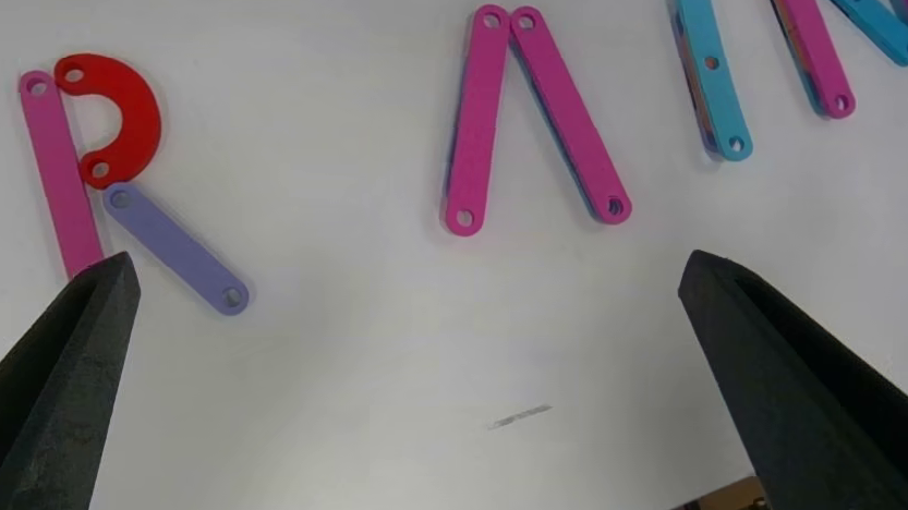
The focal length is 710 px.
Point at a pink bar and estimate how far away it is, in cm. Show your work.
Pixel: (556, 88)
Edges: (519, 8), (618, 222)
Apparent size = √((618 - 519)² + (222 - 8)²) = 236 px
Actual size ≈ 13.2 cm
Depth = focal length · actual size / apparent size = 710 · 13.2 / 236 = 39.7 cm
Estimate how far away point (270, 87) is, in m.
0.37
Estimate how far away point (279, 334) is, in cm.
35.0
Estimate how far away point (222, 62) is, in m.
0.37
